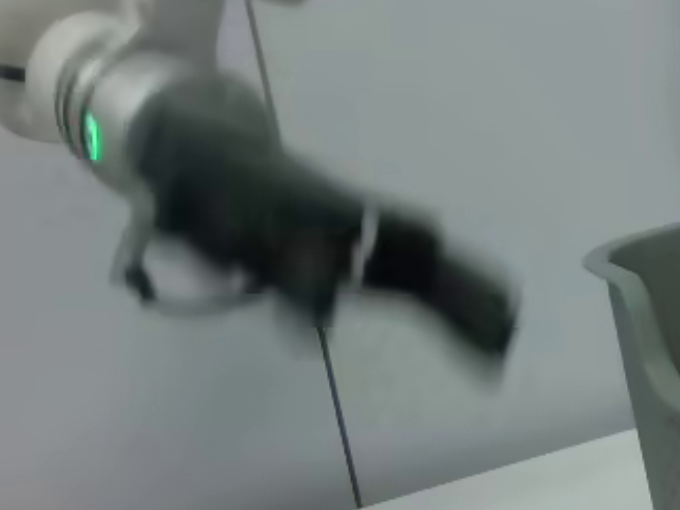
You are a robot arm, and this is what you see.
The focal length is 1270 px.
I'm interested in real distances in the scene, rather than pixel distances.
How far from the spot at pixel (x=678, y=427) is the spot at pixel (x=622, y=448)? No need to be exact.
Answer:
41 cm
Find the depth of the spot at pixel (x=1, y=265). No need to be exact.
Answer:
78 cm
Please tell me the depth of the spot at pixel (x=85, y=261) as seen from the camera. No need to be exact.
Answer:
79 cm
